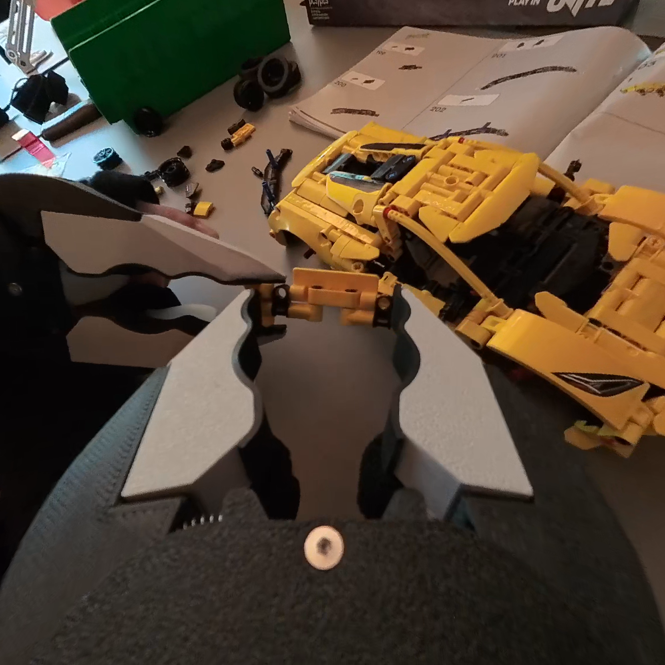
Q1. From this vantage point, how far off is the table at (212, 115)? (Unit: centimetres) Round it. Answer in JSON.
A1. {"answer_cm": 41}

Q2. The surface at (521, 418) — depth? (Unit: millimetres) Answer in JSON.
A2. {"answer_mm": 76}

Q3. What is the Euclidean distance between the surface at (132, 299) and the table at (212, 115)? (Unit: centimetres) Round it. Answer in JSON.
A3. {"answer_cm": 36}

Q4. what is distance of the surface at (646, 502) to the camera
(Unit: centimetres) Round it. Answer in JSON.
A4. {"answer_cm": 14}

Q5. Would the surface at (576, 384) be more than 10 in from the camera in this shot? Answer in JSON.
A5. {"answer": false}

